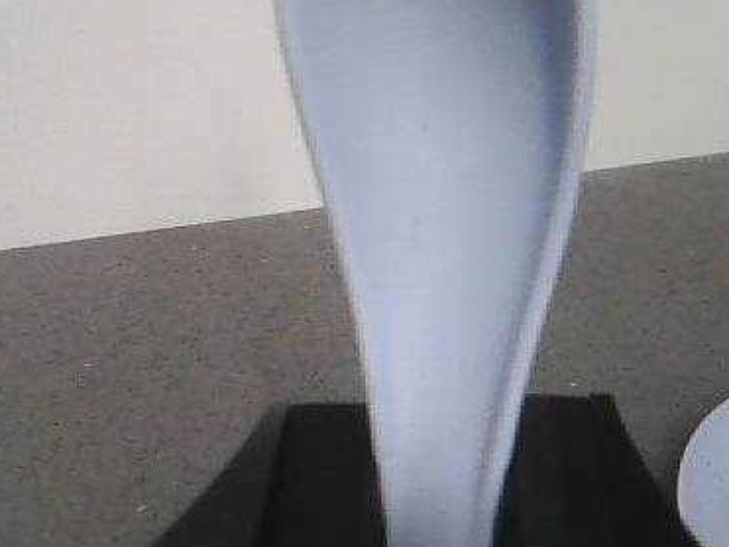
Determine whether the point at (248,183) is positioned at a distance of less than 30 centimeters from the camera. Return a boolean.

false

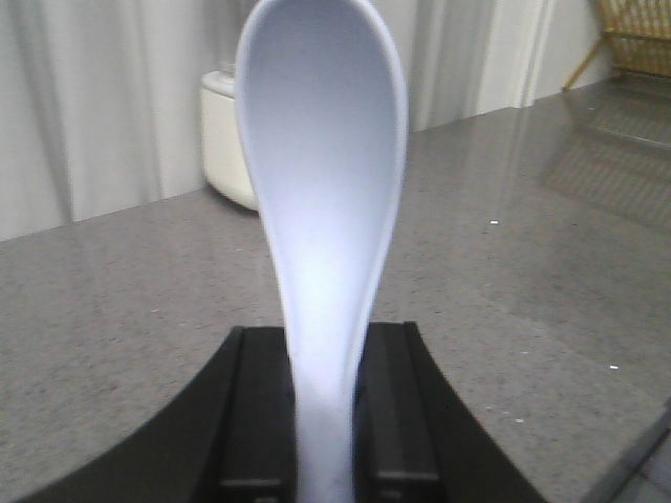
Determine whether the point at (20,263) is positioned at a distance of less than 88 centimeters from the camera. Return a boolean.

true

